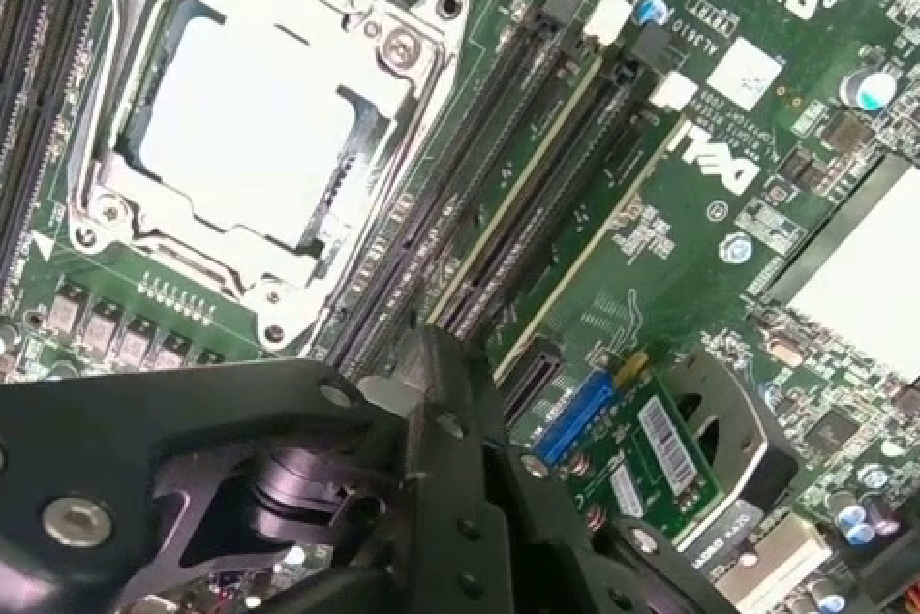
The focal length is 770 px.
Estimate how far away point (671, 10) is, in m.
0.17
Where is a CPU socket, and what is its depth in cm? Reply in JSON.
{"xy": [260, 115], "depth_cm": 17.9}
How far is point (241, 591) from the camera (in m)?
0.26
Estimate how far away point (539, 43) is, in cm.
17.2
